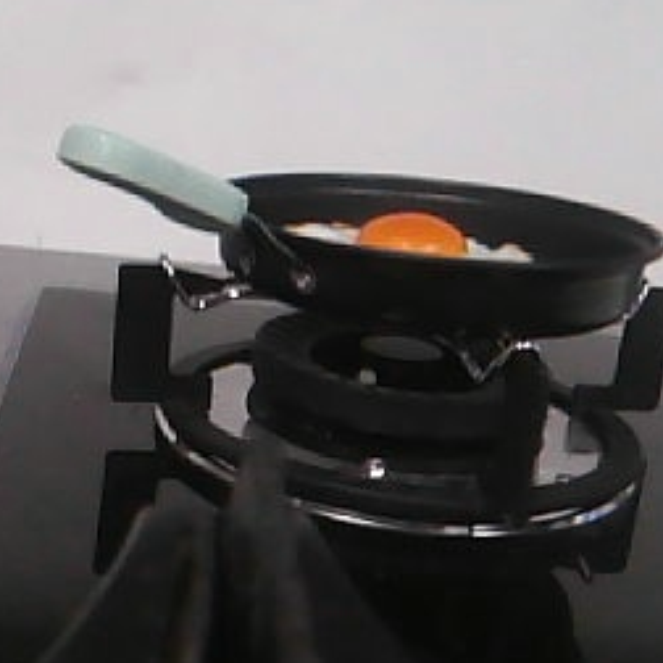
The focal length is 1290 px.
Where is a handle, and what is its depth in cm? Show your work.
Pixel: (177, 190)
Edge pixels: (60, 140), (244, 219)
Span in the image = sqrt((244 - 60)^2 + (219 - 140)^2) = 200 px
Real span: about 6.2 cm
Depth = focal length * real span / span in the image = 1290 * 6.2 / 200 = 40.0 cm
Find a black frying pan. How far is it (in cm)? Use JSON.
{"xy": [582, 282], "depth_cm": 40.2}
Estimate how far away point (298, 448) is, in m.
0.438
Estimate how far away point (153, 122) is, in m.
0.719
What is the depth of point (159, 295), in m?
0.446
